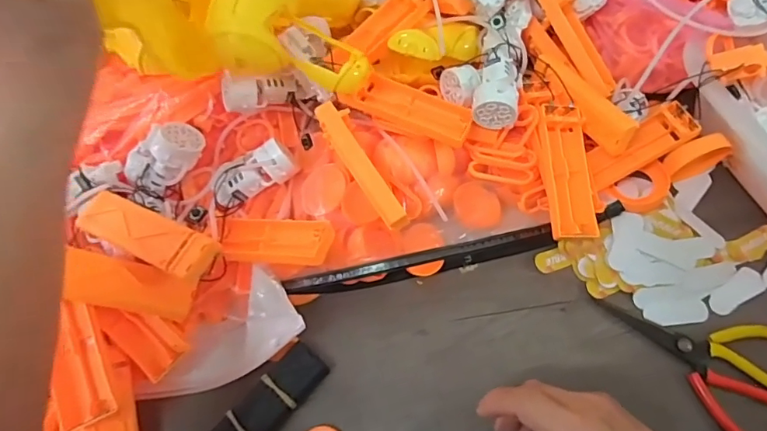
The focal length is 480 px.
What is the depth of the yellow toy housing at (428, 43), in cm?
41.8
